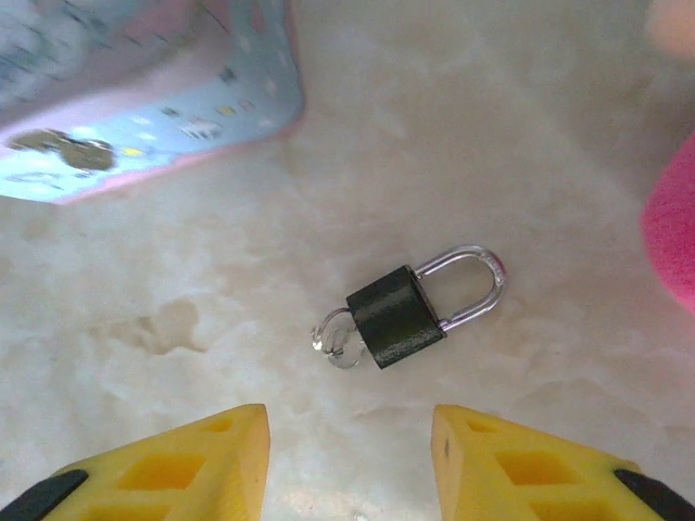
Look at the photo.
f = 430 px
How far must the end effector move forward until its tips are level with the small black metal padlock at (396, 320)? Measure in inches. 2.6 in
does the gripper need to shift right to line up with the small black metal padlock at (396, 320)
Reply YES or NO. YES
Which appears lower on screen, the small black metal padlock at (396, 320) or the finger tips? the finger tips
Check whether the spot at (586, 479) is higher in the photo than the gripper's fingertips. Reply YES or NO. NO
